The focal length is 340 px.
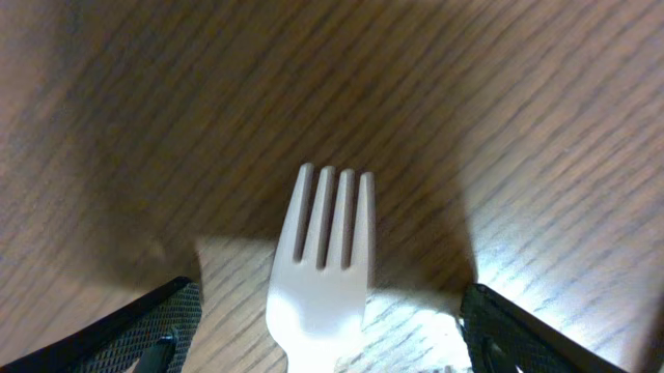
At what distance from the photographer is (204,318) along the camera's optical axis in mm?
102

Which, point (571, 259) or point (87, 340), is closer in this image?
point (87, 340)

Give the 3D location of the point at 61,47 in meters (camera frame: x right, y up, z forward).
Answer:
(-0.065, 0.033, 0.081)

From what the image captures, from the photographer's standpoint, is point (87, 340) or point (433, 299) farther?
point (433, 299)

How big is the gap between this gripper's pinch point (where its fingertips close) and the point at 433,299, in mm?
30

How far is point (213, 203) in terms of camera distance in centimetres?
9.1

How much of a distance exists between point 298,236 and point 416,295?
39mm

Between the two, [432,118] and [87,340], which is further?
[432,118]

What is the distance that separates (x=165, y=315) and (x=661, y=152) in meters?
0.13

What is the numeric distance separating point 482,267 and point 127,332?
0.09 meters

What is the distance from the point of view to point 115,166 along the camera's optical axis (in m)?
0.09

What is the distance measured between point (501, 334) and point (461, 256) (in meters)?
0.02

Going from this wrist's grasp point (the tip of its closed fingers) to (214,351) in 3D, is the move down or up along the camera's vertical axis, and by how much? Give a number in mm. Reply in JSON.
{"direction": "down", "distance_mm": 18}

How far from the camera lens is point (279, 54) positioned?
0.08 m

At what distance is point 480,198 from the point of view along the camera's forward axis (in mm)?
87

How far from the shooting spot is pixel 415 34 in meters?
0.08

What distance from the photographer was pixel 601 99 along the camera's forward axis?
79mm

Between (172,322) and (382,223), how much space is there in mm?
58

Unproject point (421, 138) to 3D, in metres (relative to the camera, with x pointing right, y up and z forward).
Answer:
(0.023, 0.012, 0.084)

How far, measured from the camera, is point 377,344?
0.10 m

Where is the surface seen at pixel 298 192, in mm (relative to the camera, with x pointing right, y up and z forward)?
(-8, -2, 87)

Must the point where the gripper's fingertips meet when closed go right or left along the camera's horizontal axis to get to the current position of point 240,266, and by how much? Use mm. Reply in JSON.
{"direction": "left", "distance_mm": 25}

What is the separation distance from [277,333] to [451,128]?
69 mm

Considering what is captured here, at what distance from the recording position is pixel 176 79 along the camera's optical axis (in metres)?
0.08

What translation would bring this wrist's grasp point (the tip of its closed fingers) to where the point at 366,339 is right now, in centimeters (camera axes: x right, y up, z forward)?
(1.2, -1.2, 0.6)
